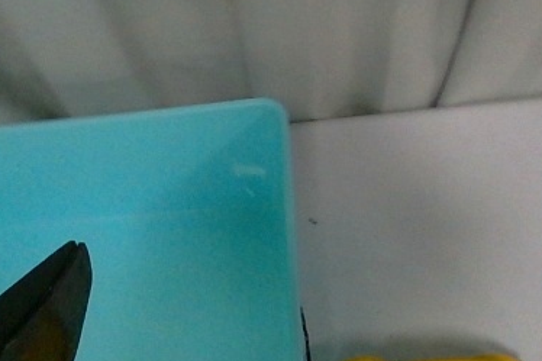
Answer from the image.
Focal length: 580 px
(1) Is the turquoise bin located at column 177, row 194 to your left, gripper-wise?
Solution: Yes.
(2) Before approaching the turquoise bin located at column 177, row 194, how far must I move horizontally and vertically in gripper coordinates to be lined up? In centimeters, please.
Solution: 6.1 left; 15.0 down
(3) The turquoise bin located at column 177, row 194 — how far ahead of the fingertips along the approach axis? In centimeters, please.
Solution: 21.4
